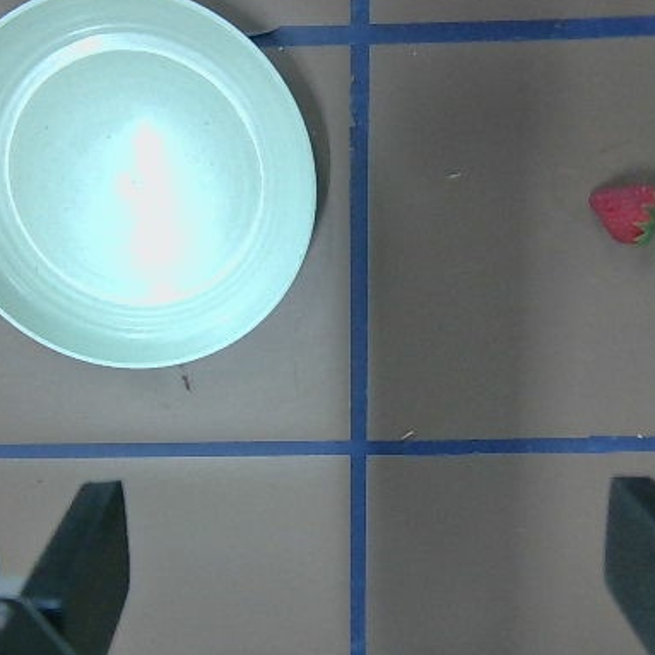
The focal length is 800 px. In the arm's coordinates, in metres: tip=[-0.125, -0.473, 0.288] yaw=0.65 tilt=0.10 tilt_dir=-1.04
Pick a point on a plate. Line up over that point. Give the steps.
Plate: pixel (125, 178)
Going straight down, the gripper lands at: (346, 211)
Gap right in the picture: about -0.117 m
Gap up in the picture: about 0.021 m
Picture right, in the arm's axes = (cos(yaw), sin(yaw)) = (cos(0.65), sin(0.65)) = (0.796, 0.605)
Picture up, in the arm's axes = (-sin(yaw), cos(yaw)) = (-0.605, 0.796)
Move = gap right * picture right + gap up * picture up = -0.117 * (0.796, 0.605) + 0.021 * (-0.605, 0.796) = (-0.106, -0.054) m
Target = tip + move = (-0.125, -0.473) + (-0.106, -0.054) = (-0.231, -0.527) m
Length of the move = sqrt((-0.106)^2 + (-0.054)^2) = 0.119 m
Already lined up (within 0.02 m)? 0.119 >= 0.02, so no
